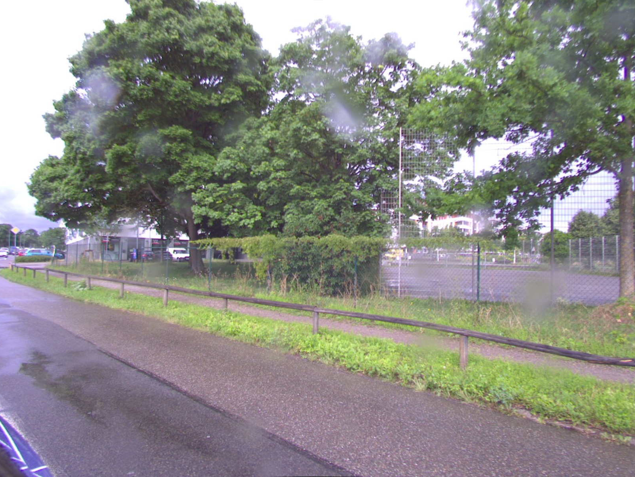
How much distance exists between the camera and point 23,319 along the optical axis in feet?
26.6

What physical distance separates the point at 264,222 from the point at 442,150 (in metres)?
7.13

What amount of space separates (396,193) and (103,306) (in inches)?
390

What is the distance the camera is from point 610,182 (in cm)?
1294

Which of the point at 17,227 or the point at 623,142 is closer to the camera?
the point at 623,142

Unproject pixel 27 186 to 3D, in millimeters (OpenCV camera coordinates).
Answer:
(-15271, -2644, 20986)

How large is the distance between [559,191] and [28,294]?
17.1 metres

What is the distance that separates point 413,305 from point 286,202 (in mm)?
6428

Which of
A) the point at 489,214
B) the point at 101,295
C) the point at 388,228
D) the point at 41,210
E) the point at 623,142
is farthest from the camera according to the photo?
the point at 41,210

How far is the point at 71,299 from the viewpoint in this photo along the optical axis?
1238cm

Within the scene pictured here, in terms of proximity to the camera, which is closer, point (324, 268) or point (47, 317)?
point (47, 317)

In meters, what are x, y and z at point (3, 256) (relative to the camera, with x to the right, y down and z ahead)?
(-61.89, 3.50, 78.75)

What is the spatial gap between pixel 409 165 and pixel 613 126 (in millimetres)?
8646

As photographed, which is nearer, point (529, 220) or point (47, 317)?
point (47, 317)

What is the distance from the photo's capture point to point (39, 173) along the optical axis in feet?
66.8

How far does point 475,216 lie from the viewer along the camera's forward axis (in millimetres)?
11111

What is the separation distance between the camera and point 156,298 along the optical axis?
11.8 m

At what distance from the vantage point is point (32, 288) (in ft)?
50.8

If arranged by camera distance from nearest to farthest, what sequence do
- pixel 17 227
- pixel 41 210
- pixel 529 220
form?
pixel 529 220
pixel 41 210
pixel 17 227

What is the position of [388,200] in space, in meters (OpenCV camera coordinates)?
(2.90, -1.48, 15.97)

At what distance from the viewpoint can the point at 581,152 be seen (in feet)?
30.8

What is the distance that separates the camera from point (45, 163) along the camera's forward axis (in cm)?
2225

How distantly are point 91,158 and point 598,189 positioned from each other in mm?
20274
